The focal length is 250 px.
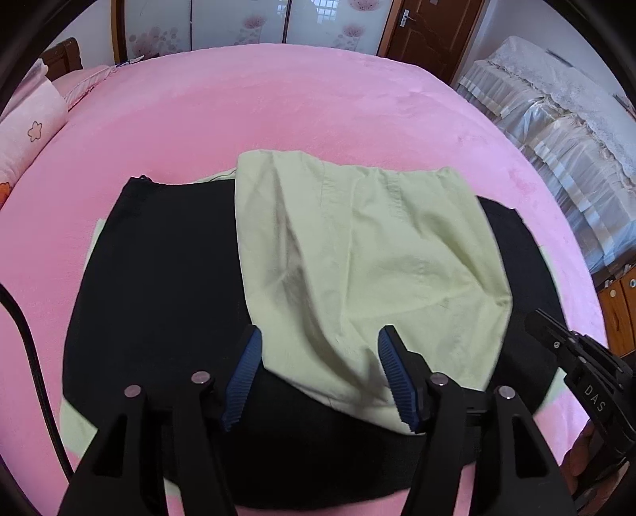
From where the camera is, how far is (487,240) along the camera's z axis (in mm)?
199

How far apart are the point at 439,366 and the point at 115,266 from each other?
0.900ft

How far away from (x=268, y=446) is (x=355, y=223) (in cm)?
17.6

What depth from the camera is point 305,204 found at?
18.9 cm

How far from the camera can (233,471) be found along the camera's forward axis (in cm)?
10.9

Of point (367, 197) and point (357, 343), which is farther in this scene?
point (367, 197)

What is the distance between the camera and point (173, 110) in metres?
0.352

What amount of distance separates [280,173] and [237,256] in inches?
3.10

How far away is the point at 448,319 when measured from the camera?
6.67 inches

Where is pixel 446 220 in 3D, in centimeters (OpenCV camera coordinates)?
(12.2, -4.5, 20.3)

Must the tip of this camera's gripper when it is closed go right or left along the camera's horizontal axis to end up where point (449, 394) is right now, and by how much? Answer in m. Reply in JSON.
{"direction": "right", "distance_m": 0.044}

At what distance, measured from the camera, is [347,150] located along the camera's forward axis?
0.322m

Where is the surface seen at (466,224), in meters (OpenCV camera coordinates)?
(0.148, -0.044, 0.206)

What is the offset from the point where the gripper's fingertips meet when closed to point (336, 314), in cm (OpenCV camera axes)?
(1.4, -0.5, 2.4)

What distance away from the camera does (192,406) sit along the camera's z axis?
0.060 metres

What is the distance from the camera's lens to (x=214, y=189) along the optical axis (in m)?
0.225

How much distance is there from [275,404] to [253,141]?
0.326 m

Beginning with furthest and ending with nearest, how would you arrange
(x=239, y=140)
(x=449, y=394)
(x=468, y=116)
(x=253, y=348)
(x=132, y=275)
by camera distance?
1. (x=468, y=116)
2. (x=239, y=140)
3. (x=132, y=275)
4. (x=253, y=348)
5. (x=449, y=394)

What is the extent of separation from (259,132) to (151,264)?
10.18 inches

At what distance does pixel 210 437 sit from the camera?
5.2cm

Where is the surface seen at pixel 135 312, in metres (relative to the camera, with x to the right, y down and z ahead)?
(-0.139, 0.033, 0.149)

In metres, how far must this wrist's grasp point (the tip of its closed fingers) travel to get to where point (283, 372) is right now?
0.038

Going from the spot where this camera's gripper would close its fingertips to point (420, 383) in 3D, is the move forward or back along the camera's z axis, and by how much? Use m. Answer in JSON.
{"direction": "back", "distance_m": 0.059}

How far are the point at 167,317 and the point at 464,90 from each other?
200.0cm

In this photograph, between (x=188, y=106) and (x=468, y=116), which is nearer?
(x=188, y=106)

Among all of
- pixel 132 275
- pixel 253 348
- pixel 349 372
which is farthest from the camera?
pixel 132 275

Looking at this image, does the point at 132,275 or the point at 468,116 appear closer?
the point at 132,275
